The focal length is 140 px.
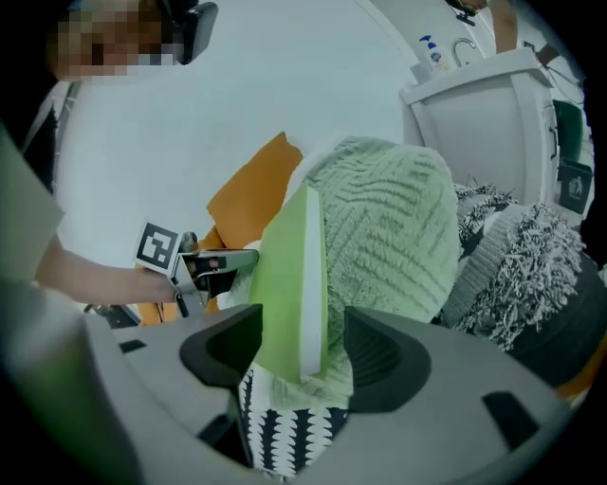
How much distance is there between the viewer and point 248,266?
260 mm

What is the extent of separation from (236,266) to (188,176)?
54.1cm

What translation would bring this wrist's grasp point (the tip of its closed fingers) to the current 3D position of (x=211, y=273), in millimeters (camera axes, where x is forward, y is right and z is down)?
(96, -138, 3)

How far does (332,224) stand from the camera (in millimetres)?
170

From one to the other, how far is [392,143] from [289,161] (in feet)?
0.903

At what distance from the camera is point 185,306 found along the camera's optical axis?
170 millimetres

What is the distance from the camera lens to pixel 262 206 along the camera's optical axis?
1.268ft

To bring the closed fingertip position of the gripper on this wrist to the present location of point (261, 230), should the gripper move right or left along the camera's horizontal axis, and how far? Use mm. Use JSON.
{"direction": "left", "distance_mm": 103}

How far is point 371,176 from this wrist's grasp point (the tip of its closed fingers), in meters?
0.174

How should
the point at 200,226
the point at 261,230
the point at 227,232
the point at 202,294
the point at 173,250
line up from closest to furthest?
the point at 173,250
the point at 202,294
the point at 261,230
the point at 227,232
the point at 200,226

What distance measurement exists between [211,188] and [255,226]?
0.322m

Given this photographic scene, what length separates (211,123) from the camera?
1.321 ft

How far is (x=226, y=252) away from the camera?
0.218 meters

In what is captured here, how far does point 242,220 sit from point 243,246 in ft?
0.261

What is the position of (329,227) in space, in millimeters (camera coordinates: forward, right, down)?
(170, 33, -12)

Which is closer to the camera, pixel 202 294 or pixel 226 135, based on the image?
pixel 202 294

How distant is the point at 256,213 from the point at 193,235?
192mm

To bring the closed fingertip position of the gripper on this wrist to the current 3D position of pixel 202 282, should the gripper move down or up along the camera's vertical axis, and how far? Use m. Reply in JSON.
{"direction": "down", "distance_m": 0.024}

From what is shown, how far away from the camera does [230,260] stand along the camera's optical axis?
0.218 m

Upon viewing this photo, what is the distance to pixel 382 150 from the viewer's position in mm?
204

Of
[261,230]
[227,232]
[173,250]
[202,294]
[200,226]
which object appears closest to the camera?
[173,250]

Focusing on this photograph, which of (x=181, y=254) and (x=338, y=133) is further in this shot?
(x=338, y=133)

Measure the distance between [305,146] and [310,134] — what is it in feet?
0.163

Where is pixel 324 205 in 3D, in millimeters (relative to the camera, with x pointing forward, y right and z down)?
(198, 32, -47)

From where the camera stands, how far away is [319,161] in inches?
10.95

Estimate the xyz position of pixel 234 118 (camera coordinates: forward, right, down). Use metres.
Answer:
(0.406, -0.248, -0.439)

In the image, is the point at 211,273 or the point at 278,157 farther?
the point at 278,157
